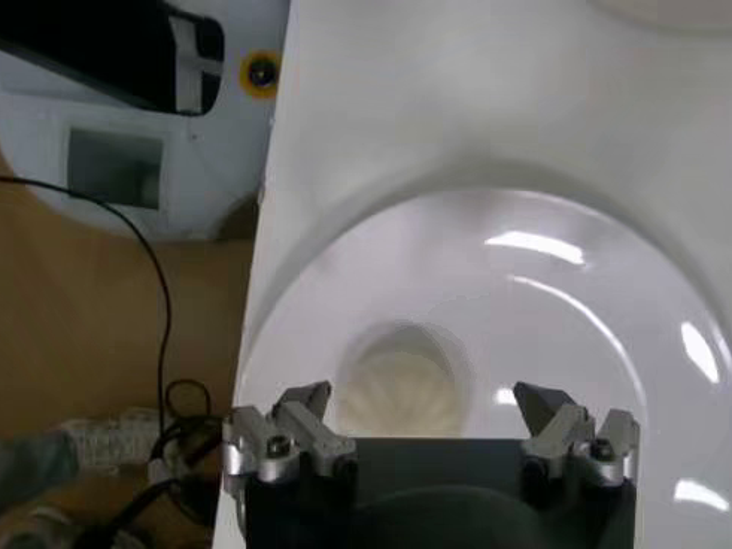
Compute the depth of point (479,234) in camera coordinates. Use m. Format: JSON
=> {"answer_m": 0.301}
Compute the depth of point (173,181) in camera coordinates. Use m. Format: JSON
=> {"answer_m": 0.868}
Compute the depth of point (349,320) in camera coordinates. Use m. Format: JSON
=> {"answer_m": 0.316}
